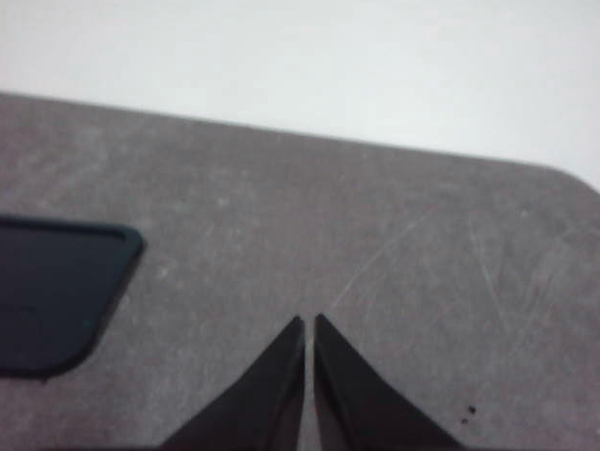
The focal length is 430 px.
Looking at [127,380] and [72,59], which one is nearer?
[127,380]

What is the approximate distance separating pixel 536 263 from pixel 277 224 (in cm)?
27.1

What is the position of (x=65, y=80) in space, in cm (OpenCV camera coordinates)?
(-34.3, -21.2, 64.4)

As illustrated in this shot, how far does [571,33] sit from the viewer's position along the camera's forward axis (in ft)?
2.035

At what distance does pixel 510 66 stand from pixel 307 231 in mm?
440

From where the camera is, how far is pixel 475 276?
1.343ft

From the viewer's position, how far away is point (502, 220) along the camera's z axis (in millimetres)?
525

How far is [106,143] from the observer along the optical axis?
54.7cm

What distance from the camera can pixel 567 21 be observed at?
2.008ft

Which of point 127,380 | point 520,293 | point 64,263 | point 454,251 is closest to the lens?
point 127,380

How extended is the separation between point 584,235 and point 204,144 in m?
0.494

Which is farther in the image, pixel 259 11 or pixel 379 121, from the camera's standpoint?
pixel 379 121

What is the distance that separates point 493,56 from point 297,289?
1.639ft

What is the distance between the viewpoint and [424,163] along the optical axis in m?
0.663

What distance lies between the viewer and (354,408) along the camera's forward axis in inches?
2.97

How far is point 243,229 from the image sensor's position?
0.422 meters

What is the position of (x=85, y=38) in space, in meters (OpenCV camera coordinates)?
(-0.300, -0.262, 0.616)
